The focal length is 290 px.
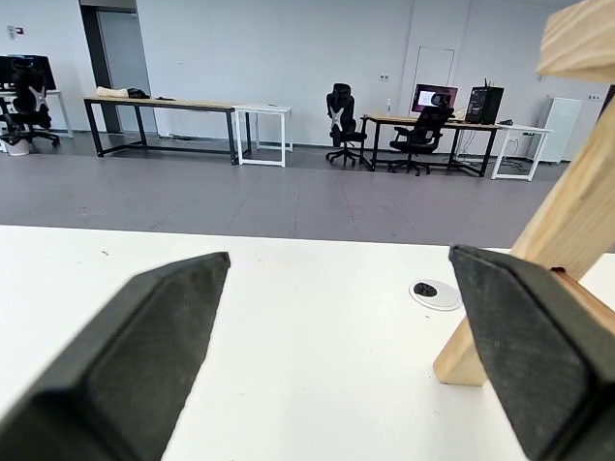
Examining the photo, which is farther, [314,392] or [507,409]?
[314,392]

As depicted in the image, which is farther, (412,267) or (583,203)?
(412,267)

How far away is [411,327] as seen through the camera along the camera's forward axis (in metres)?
0.295

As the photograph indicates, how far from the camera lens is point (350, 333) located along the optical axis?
28.4 cm

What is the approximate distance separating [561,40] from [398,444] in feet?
0.795

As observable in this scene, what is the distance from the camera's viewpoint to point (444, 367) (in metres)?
0.230

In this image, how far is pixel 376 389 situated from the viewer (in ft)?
0.746

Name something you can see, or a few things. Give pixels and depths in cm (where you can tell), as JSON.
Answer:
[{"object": "stool leg", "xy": [568, 211], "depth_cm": 13.3}, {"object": "round cable grommet", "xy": [435, 294]}]

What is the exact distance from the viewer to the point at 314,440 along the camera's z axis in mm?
191

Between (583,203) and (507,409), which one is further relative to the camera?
(583,203)

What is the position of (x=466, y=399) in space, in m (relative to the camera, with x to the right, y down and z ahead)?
(0.127, 0.136, 0.222)

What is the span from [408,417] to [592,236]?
16.7cm

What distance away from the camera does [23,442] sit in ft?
0.133

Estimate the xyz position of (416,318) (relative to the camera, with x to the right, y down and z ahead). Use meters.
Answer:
(0.120, 0.096, 0.309)

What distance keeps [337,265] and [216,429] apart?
0.807ft

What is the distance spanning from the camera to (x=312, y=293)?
1.117 ft

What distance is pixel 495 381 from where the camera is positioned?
0.070m

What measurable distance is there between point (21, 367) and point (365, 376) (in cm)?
27.3
